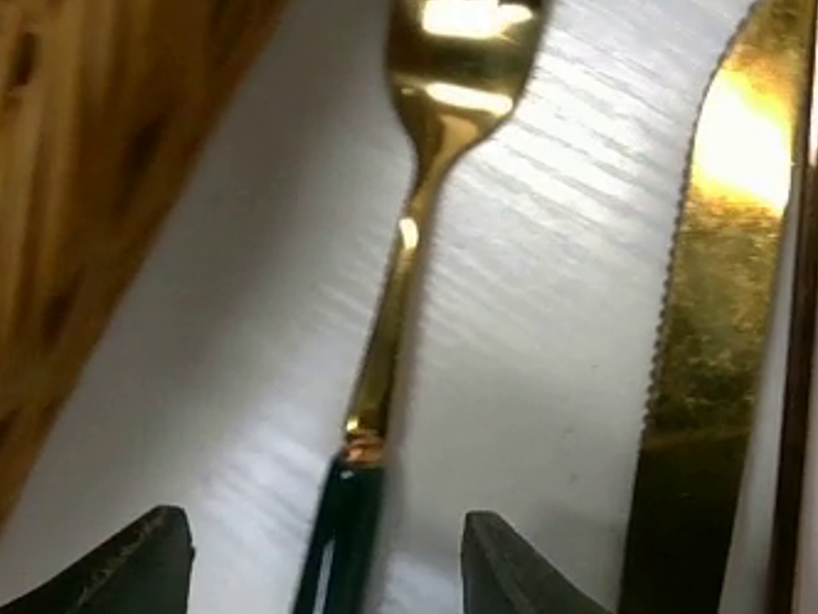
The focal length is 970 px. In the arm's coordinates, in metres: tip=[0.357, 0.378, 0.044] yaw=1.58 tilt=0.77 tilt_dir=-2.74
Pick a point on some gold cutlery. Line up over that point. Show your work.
Gold cutlery: pixel (466, 8)
Spot straight below the gripper: (363, 501)
Offset right in the image: about 0.016 m
Offset up in the image: about 0.079 m
Image right, in the arm's axes = (cos(yaw), sin(yaw)) = (cos(1.58), sin(1.58)) = (-0.009, 1.000)
Image up, in the arm's axes = (-sin(yaw), cos(yaw)) = (-1.000, -0.009)
Move = offset right * image right + offset up * image up = 0.016 * (-0.009, 1.000) + 0.079 * (-1.000, -0.009) = (-0.079, 0.015) m
Goal = tip + move = (0.357, 0.378) + (-0.079, 0.015) = (0.278, 0.393) m
Distance to move = sqrt((-0.079)^2 + 0.015^2) = 0.080 m
Already lined up (within 0.02 m)? 0.080 >= 0.02, so no
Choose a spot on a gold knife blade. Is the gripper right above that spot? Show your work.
Gold knife blade: pixel (745, 161)
Spot straight below the gripper: (363, 501)
Offset right in the image: about 0.058 m
Offset up in the image: about 0.055 m
Image right, in the arm's axes = (cos(yaw), sin(yaw)) = (cos(1.58), sin(1.58)) = (-0.009, 1.000)
Image up, in the arm's axes = (-sin(yaw), cos(yaw)) = (-1.000, -0.009)
Move = offset right * image right + offset up * image up = 0.058 * (-0.009, 1.000) + 0.055 * (-1.000, -0.009) = (-0.056, 0.058) m
Goal = tip + move = (0.357, 0.378) + (-0.056, 0.058) = (0.301, 0.436) m
Distance to move = sqrt((-0.056)^2 + 0.058^2) = 0.081 m
Lined up (within 0.02 m)? 0.081 >= 0.02, so no
